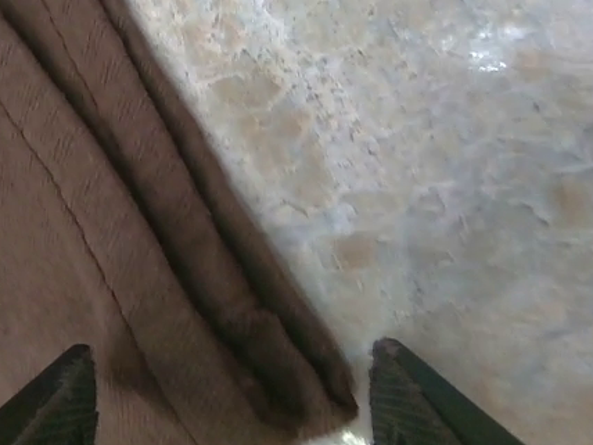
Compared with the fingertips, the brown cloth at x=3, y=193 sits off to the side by 5 cm to the left.
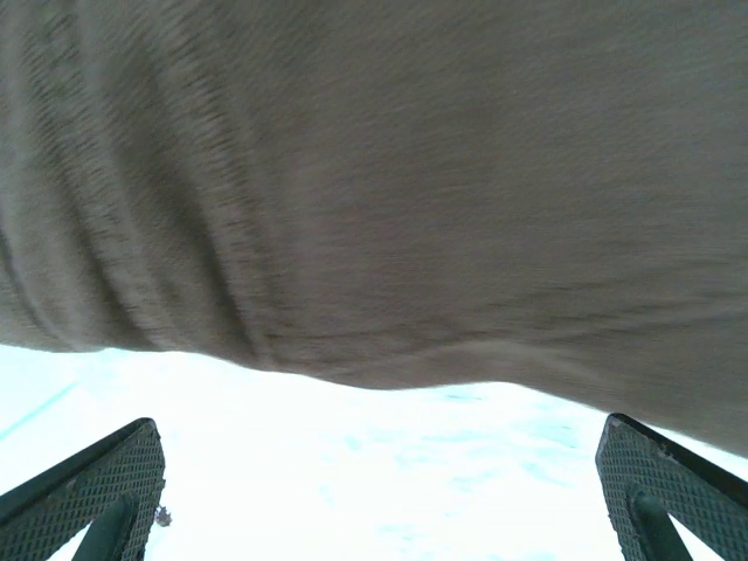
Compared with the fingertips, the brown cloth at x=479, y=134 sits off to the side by 2 cm to the right.
